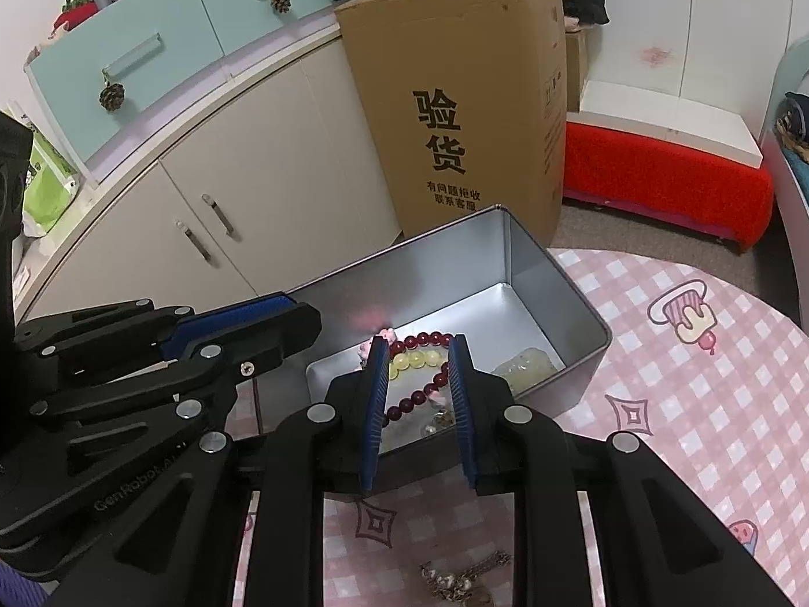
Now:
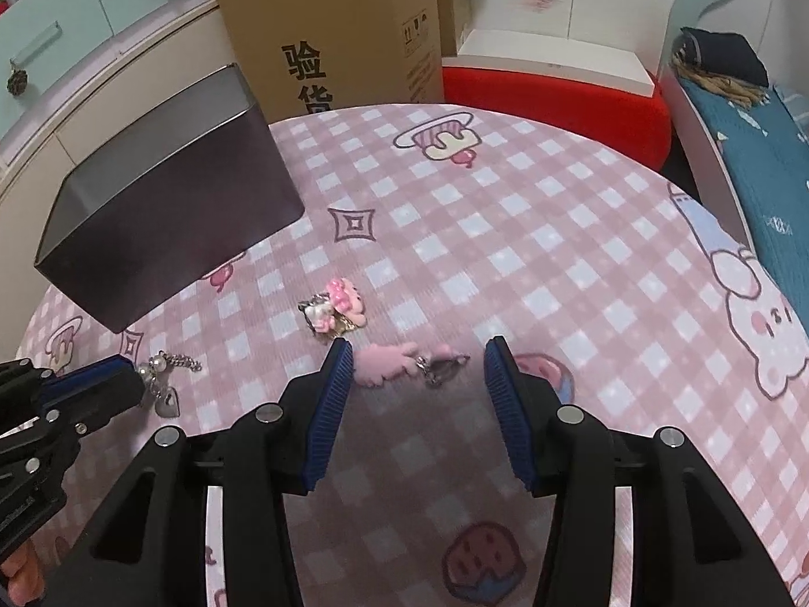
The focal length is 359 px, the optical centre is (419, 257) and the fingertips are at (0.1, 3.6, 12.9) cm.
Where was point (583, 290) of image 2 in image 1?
[774, 470]
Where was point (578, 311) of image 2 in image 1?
[769, 486]
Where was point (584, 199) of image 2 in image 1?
[782, 388]
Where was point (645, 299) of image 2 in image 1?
[802, 471]
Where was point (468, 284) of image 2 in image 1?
[714, 474]
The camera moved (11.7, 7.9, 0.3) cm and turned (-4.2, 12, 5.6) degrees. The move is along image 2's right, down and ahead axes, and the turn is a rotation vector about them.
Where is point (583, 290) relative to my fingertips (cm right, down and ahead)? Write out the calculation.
Match in image 1: (774, 470)
Lens distortion: too large to triangulate
Depth by eye ~ 13.9 cm
Right of the camera ~ 6.9 cm
Down from the camera ~ 1.4 cm
From the fingertips = (right, down, depth) - fingertips = (6.9, 1.4, 13.9) - (0.1, 3.6, 12.9) = (6.8, -2.2, 1.0) cm
Between the fingers? no
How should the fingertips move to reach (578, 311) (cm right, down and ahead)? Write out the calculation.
Match in image 1: (769, 486)
Lens distortion: too large to triangulate
Depth by eye ~ 13.4 cm
Right of the camera ~ 6.4 cm
Down from the camera ~ 2.2 cm
From the fingertips = (right, down, depth) - fingertips = (6.4, 2.2, 13.4) - (0.1, 3.6, 12.9) = (6.3, -1.4, 0.5) cm
Between the fingers? no
